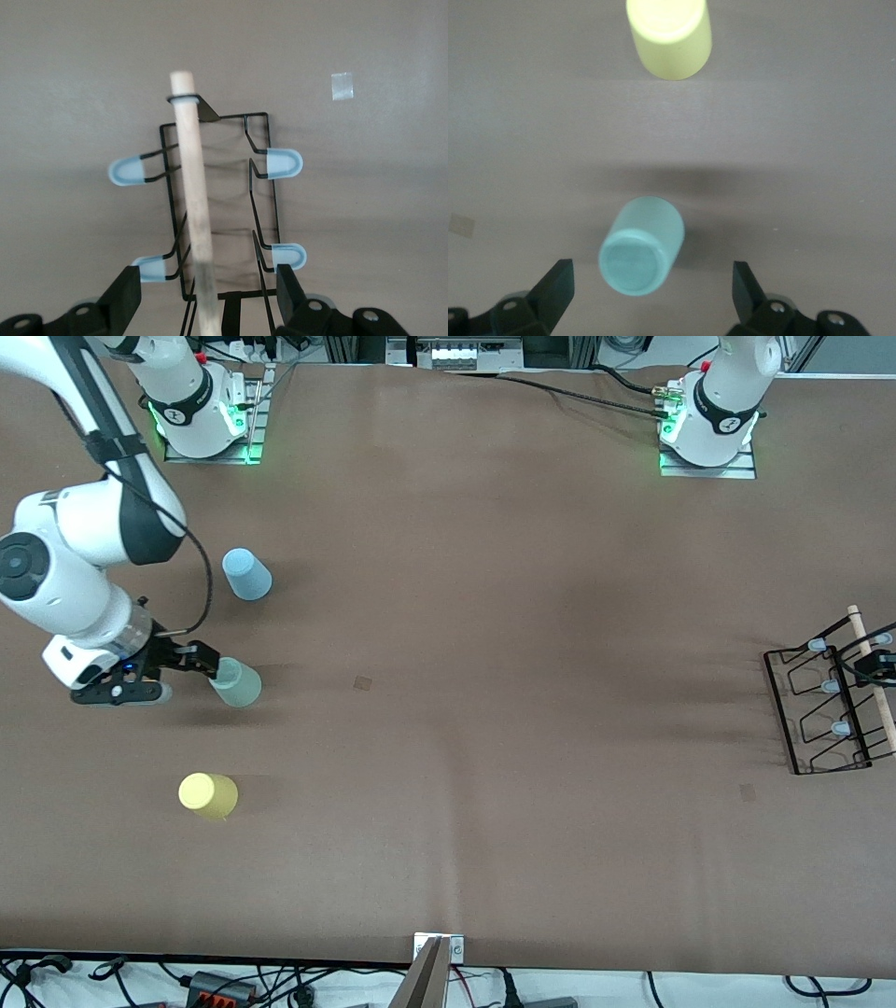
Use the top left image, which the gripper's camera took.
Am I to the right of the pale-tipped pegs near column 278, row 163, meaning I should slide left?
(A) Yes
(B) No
(B) No
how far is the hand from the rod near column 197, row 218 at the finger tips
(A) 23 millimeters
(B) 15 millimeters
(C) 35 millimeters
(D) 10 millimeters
(C) 35 millimeters
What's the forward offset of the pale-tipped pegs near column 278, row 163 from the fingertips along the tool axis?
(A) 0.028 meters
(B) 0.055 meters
(A) 0.028 meters
